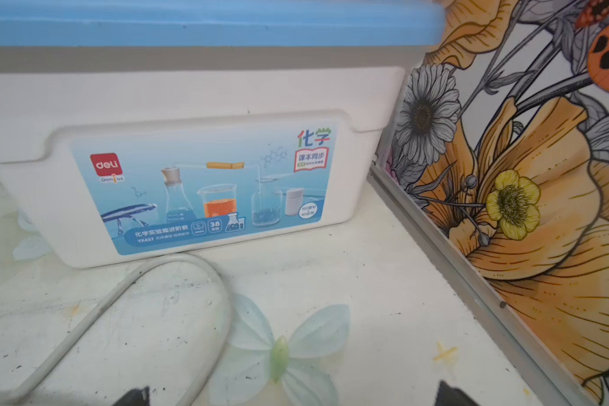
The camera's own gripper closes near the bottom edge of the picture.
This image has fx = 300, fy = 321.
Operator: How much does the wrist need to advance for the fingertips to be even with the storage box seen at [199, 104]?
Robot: 0.133 meters
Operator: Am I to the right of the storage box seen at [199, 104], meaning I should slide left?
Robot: yes
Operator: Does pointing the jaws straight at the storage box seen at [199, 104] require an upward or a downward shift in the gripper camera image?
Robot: up
